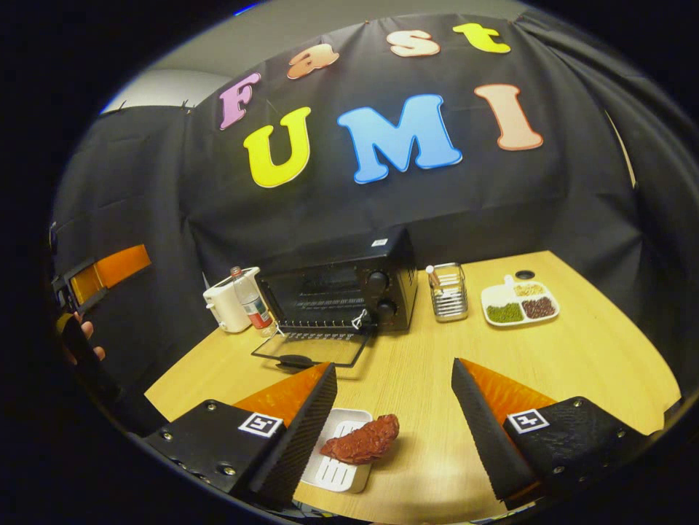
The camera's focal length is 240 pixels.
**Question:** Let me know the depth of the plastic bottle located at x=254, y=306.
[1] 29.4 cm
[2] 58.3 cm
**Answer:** 2

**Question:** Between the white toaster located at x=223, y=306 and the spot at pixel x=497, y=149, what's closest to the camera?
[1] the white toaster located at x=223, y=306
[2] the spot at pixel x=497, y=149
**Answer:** 2

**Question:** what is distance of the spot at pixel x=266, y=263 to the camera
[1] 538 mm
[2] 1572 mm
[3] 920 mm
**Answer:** 3

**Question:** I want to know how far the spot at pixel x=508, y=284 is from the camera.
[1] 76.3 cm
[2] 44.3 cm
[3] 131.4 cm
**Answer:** 2

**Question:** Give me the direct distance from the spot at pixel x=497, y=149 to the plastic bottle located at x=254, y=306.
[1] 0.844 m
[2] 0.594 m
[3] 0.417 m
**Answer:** 1

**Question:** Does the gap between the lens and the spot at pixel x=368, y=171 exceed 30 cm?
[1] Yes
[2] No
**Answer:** 1

